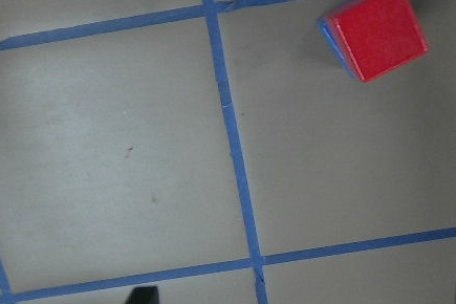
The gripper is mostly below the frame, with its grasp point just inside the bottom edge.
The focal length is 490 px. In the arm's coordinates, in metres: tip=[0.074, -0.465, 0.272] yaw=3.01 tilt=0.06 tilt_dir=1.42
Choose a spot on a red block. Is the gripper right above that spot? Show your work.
Red block: pixel (376, 34)
Where the gripper would land: (282, 130)
Offset right in the image ≈ 0.060 m
Offset up in the image ≈ 0.083 m
Image right, in the arm's axes = (cos(yaw), sin(yaw)) = (cos(3.01), sin(3.01)) = (-0.991, 0.131)
Image up, in the arm's axes = (-sin(yaw), cos(yaw)) = (-0.131, -0.991)
Move = offset right × image right + offset up × image up = 0.060 × (-0.991, 0.131) + 0.083 × (-0.131, -0.991) = (-0.070, -0.074) m
Goal = tip + move = (0.074, -0.465) + (-0.070, -0.074) = (0.004, -0.539) m
Distance to move = √((-0.070)² + (-0.074)²) = 0.102 m
Lined up (within 0.02 m)? 0.102 ≥ 0.02, so no
